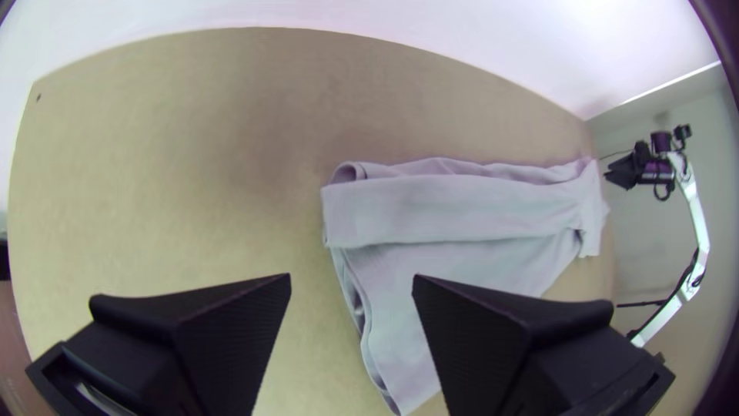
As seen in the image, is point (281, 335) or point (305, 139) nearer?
point (281, 335)

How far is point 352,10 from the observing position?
0.641 ft

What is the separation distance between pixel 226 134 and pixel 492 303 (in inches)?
6.66

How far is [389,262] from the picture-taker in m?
0.159

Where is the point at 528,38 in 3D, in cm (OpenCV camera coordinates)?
(24.8, -24.3, 25.3)

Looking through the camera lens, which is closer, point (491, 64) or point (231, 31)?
point (231, 31)

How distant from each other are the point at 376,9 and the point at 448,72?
11.3 centimetres

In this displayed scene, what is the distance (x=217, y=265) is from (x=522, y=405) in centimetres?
15.7

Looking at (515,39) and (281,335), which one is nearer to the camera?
(281,335)

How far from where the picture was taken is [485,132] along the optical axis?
0.876 ft

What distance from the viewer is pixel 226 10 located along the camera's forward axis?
15.2 cm

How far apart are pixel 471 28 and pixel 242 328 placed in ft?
1.142

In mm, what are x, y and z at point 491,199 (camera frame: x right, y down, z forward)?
(116, -9, 202)

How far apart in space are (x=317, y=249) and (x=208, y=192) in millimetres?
78

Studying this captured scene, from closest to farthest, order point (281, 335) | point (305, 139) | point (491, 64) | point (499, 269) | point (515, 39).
point (281, 335), point (305, 139), point (499, 269), point (515, 39), point (491, 64)

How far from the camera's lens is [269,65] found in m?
0.175

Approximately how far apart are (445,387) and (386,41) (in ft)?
0.922

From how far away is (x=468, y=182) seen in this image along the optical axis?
192 mm

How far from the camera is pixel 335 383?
0.511 ft

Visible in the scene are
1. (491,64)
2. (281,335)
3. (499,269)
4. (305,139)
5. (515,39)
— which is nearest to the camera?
(281,335)

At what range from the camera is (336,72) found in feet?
0.647

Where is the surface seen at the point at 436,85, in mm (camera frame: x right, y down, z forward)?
(87, -130, 246)

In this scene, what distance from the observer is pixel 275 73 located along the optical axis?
0.176 meters
